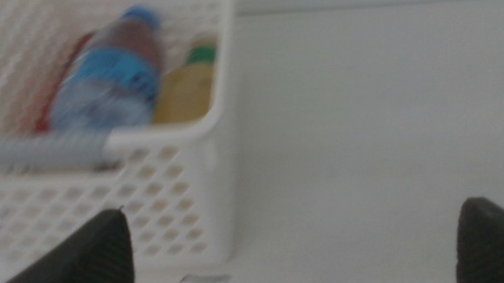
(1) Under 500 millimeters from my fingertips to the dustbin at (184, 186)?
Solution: Yes.
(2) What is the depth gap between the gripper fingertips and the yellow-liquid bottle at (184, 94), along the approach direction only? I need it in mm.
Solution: 291 millimeters.
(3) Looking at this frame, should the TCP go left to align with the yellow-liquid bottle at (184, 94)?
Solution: Yes.
